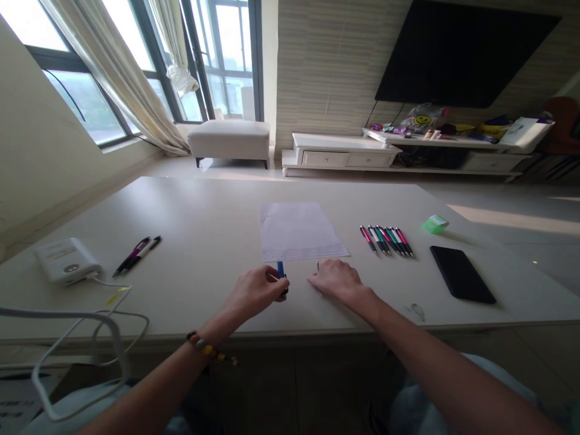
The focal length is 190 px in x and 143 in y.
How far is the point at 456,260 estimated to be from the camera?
467mm

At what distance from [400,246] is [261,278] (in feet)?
1.274

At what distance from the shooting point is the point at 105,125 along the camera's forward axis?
4.725 ft

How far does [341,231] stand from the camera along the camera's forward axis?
55.5 cm

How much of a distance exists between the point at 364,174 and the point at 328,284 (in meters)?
1.906

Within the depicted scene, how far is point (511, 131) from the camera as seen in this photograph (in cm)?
169.5

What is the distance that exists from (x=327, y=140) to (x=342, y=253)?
5.858 ft

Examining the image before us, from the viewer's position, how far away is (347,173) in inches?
76.24

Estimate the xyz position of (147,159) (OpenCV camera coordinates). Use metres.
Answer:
(-1.349, -0.731, 1.807)

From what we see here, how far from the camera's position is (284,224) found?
57.0 cm

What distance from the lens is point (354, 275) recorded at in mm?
338

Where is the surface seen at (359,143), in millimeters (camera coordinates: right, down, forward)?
(688, -972, 1862)

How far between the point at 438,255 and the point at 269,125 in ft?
7.357

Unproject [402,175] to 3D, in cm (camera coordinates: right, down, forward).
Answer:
(114.3, -56.8, 190.8)

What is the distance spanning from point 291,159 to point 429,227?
1.583m

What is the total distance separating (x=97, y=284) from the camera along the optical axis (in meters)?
0.363

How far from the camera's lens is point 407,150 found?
1.855 metres
